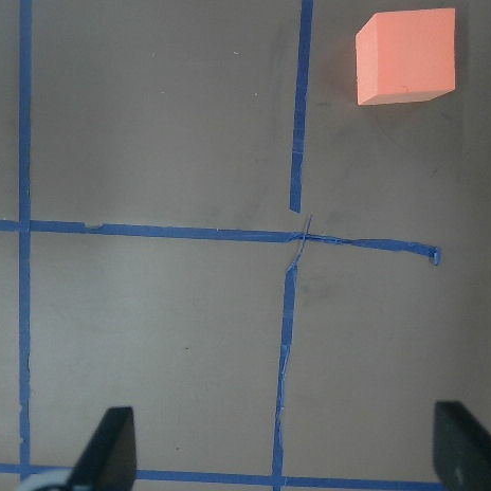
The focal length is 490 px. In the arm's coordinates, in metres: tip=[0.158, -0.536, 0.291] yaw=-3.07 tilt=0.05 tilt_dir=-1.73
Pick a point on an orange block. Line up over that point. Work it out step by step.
Orange block: at (403, 47)
Spot straight below the gripper: (257, 282)
Error right in the picture ≈ 0.113 m
Error up in the picture ≈ 0.188 m
Picture right, in the arm's axes = (cos(yaw), sin(yaw)) = (cos(-3.07), sin(-3.07)) = (-0.997, -0.072)
Picture up, in the arm's axes = (-sin(yaw), cos(yaw)) = (0.072, -0.997)
Move = error right × picture right + error up × picture up = 0.113 × (-0.997, -0.072) + 0.188 × (0.072, -0.997) = (-0.099, -0.196) m
New position = tip + move = (0.158, -0.536) + (-0.099, -0.196) = (0.059, -0.732) m
Distance to move = √((-0.099)² + (-0.196)²) = 0.220 m
Lined up before moving (within 0.02 m)? 0.220 ≥ 0.02, so no
